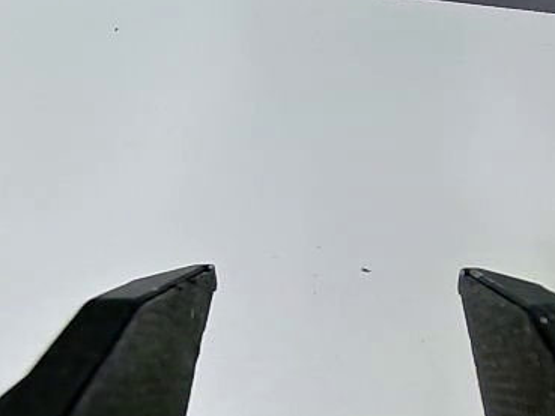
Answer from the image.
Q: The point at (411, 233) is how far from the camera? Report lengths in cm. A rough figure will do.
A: 26
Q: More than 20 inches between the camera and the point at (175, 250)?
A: No
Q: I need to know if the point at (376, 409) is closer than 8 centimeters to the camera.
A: No
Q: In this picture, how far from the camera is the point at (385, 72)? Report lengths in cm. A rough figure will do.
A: 36
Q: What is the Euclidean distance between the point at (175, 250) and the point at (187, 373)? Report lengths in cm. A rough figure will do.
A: 17
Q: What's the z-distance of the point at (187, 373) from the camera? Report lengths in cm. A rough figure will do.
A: 9
